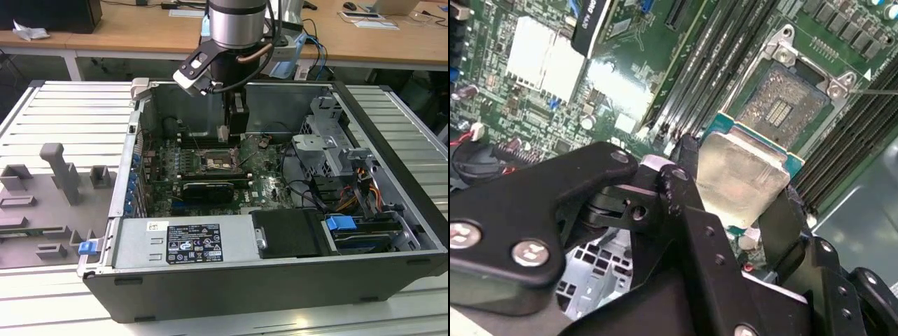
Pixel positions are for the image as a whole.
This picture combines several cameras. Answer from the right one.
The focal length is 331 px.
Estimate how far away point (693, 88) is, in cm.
23.5
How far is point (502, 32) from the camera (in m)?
0.218
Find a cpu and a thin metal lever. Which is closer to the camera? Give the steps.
Cpu: at (742, 176), depth ≈ 14.5 cm
Thin metal lever: at (894, 92), depth ≈ 23.4 cm
Depths: 14.5 < 23.4
Closer to the camera: cpu
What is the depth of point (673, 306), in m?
0.069
